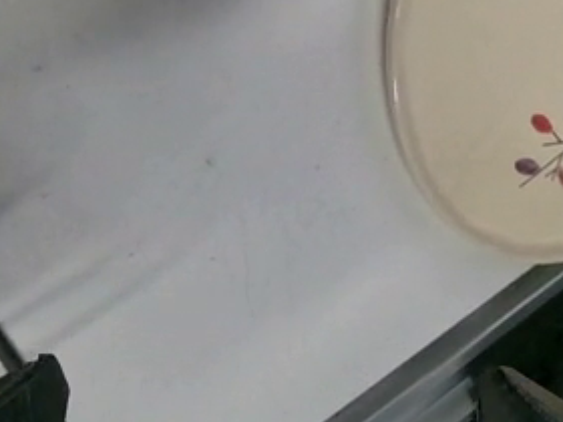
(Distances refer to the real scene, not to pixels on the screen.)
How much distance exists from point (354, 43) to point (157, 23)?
0.078 metres

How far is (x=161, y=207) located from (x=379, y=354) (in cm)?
13.0

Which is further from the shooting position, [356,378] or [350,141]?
[356,378]

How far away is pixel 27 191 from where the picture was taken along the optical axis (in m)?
0.267

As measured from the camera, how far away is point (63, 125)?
0.266 metres

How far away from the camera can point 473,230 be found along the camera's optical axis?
1.150 feet

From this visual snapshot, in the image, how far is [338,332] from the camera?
34.4 cm

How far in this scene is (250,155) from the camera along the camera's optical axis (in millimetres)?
301

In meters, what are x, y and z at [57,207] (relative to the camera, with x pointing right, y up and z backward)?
(-0.077, 0.001, -0.273)

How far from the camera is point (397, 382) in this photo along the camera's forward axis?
0.368m

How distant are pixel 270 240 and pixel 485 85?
11.2 cm

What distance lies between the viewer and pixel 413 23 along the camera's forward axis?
1.015ft

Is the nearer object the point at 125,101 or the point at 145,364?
the point at 125,101

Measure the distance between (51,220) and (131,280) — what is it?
1.50 inches

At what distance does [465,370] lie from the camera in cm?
38.4

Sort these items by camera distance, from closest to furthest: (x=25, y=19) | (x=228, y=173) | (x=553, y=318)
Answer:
(x=25, y=19)
(x=228, y=173)
(x=553, y=318)

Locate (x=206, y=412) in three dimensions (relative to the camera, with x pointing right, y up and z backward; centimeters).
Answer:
(-3.2, -8.5, -32.4)

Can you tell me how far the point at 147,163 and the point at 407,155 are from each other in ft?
0.354

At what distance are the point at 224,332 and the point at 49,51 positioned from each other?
12.7 centimetres

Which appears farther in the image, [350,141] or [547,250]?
[547,250]

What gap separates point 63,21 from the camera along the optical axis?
0.257 metres

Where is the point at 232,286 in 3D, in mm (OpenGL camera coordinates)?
(-19, -30, -313)

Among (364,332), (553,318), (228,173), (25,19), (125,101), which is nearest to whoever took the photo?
(25,19)
